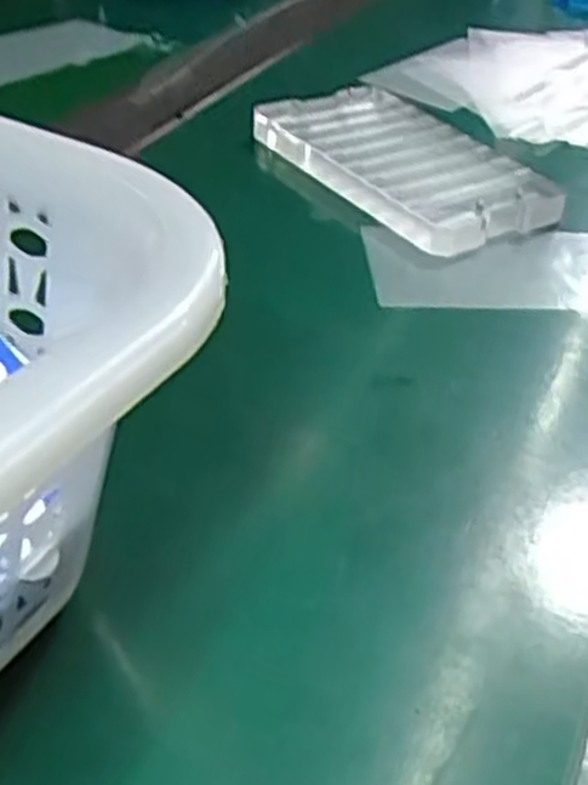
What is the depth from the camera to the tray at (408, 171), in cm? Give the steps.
Opposite edges: (276, 100), (523, 236)
Actual size parallel to the image plane ≈ 11.4 cm
Apparent size = √((523 - 276)² + (236 - 100)²) = 282 px
Focal length ≈ 930 px
Depth = focal length · actual size / apparent size = 930 · 11.4 / 282 = 37.6 cm
